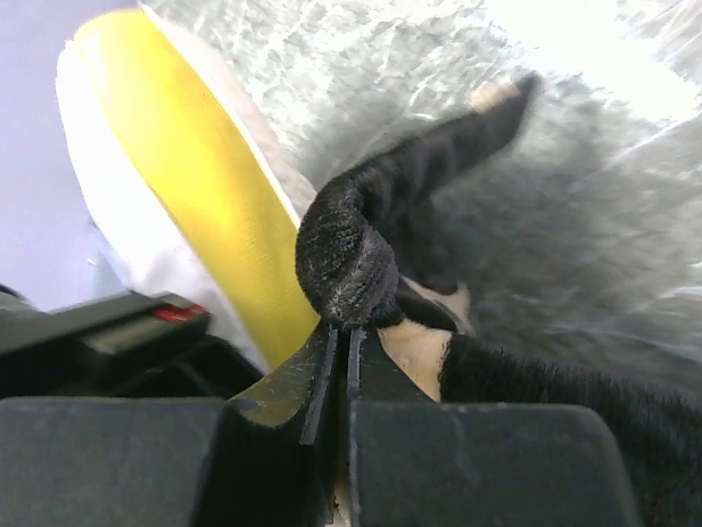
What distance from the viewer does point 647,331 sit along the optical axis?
238 mm

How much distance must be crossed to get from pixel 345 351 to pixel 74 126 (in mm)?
116

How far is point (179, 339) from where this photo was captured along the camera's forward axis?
0.465 ft

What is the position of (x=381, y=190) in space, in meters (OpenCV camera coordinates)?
(0.010, -0.023, 0.142)

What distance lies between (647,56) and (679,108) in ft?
0.102

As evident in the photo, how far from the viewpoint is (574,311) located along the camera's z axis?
262 millimetres

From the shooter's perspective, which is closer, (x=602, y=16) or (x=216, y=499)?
(x=216, y=499)

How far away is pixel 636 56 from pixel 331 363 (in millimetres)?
235

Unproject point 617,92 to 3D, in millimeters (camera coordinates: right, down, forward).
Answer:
(141, -91, 232)

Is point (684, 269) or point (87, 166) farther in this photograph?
point (684, 269)

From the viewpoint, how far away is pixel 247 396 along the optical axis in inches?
3.12

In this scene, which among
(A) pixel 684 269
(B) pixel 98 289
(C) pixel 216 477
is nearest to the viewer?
(C) pixel 216 477

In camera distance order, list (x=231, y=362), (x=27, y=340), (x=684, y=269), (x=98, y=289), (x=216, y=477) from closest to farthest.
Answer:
(x=216, y=477)
(x=27, y=340)
(x=231, y=362)
(x=684, y=269)
(x=98, y=289)

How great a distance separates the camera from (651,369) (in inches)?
9.42

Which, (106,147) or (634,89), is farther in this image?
(634,89)

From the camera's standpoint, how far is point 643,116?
0.226 m

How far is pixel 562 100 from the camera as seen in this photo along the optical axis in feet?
0.819

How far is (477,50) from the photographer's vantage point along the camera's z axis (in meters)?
0.276

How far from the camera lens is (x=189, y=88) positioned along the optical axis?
139 millimetres

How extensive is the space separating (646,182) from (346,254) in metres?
0.194

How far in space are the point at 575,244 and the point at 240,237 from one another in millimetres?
202

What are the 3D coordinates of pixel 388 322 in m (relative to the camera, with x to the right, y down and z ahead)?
(0.011, 0.017, 0.131)

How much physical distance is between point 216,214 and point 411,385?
0.084 meters
